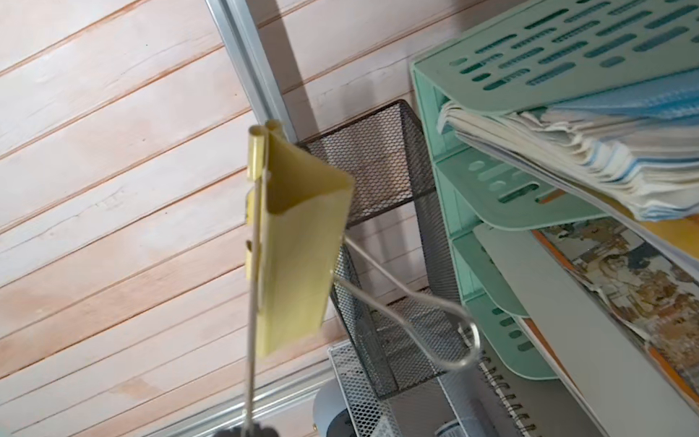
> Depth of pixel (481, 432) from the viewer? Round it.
It's 65 cm away.
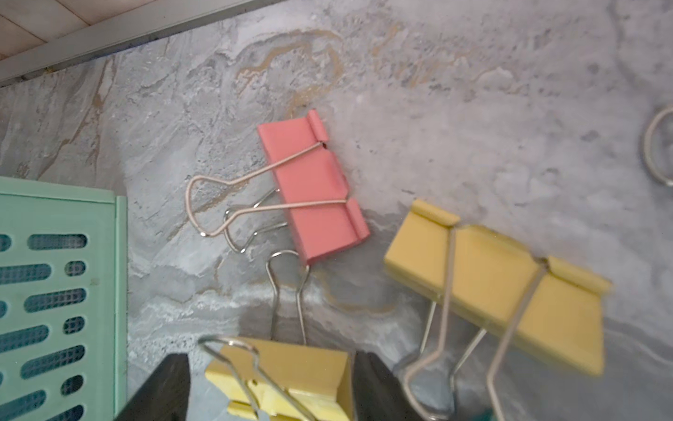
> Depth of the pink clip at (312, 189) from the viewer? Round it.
It's 11 cm away.
